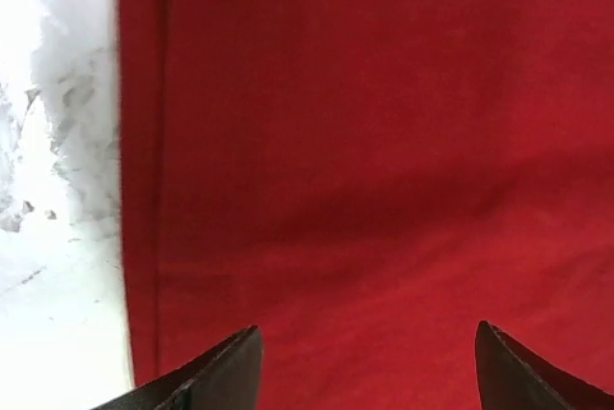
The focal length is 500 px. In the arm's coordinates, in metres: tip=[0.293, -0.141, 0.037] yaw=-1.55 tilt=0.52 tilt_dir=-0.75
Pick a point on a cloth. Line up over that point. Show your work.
Cloth: at (379, 160)
Where the gripper would land: (331, 286)
Error right in the picture ≈ 0.018 m
Error up in the picture ≈ 0.044 m
Picture right, in the arm's axes = (cos(yaw), sin(yaw)) = (cos(-1.55), sin(-1.55)) = (0.021, -1.000)
Picture up, in the arm's axes = (-sin(yaw), cos(yaw)) = (1.000, 0.021)
Move = error right × picture right + error up × picture up = 0.018 × (0.021, -1.000) + 0.044 × (1.000, 0.021) = (0.044, -0.017) m
Goal = tip + move = (0.293, -0.141) + (0.044, -0.017) = (0.337, -0.158) m
Length of the move = √(0.044² + (-0.017)²) = 0.047 m
Lined up before moving (within 0.02 m)? 0.047 ≥ 0.02, so no
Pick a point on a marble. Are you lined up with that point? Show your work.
Marble: at (41, 326)
Where the gripper would land: (331, 286)
Error right in the picture ≈ -0.089 m
Error up in the picture ≈ 0.006 m, after correcting for the viewing angle (in raw pixels, the point is below the landing spot)
Picture right, in the arm's axes = (cos(yaw), sin(yaw)) = (cos(-1.55), sin(-1.55)) = (0.021, -1.000)
Picture up, in the arm's axes = (-sin(yaw), cos(yaw)) = (1.000, 0.021)
Move = error right × picture right + error up × picture up = -0.089 × (0.021, -1.000) + 0.006 × (1.000, 0.021) = (0.004, 0.089) m
Goal = tip + move = (0.293, -0.141) + (0.004, 0.089) = (0.297, -0.052) m
Length of the move = √(0.004² + 0.089²) = 0.089 m
Lined up (within 0.02 m)? 0.089 ≥ 0.02, so no
